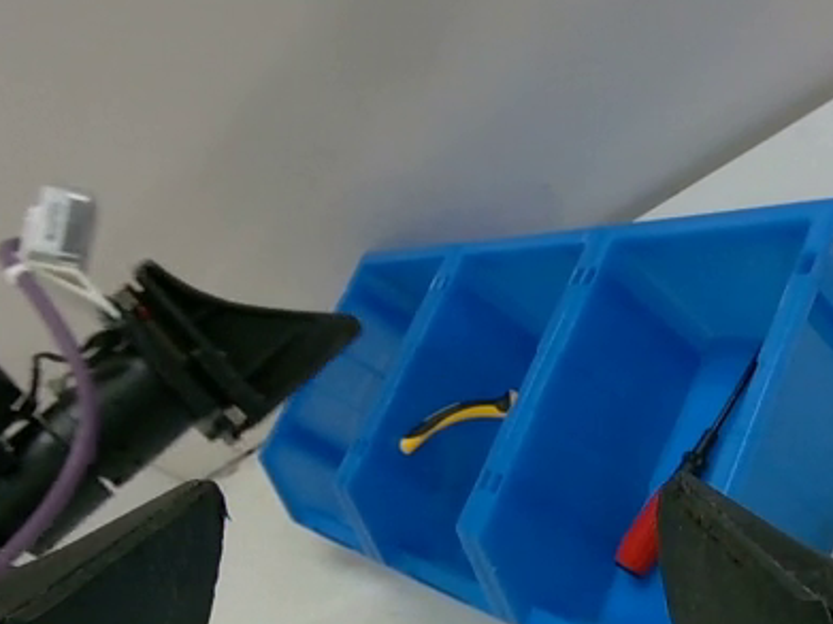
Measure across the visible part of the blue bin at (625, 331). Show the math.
True span ≈ 24.1 cm
Opposite edges: (494, 613), (682, 219)
Span in the image = sqrt((682 - 494)^2 + (613 - 219)^2) = 437 px
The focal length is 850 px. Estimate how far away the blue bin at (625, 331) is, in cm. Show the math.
Distance from the camera = focal length * true span / span in the image = 850 * 24.1 / 437 = 46.9 cm
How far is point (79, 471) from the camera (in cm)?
38.9
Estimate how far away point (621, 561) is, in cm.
48.2
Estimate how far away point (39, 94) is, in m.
0.635
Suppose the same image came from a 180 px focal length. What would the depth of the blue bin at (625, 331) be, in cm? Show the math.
Distance from the camera = focal length * true span / span in the image = 180 * 24.1 / 437 = 9.9 cm
